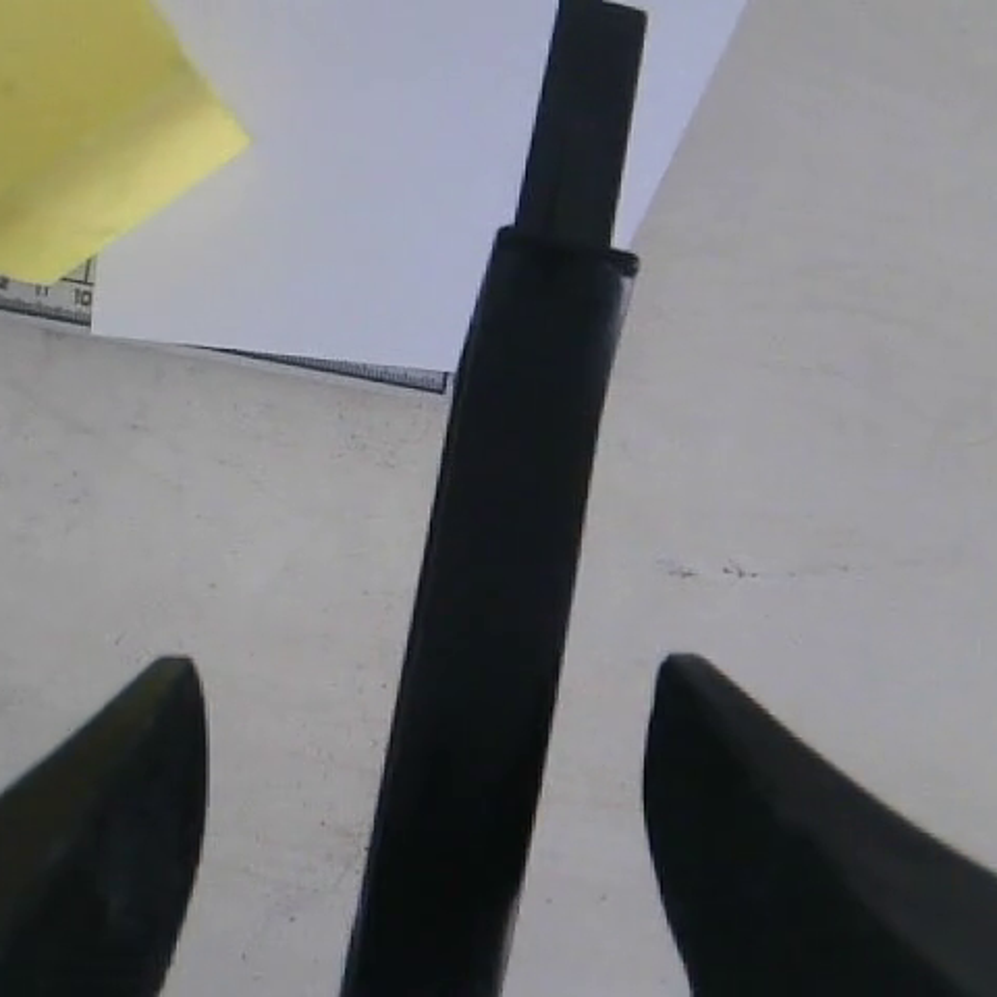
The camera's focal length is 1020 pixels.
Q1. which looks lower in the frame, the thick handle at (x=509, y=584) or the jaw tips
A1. the jaw tips

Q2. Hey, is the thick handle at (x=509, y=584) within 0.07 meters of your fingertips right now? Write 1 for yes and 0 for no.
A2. 1

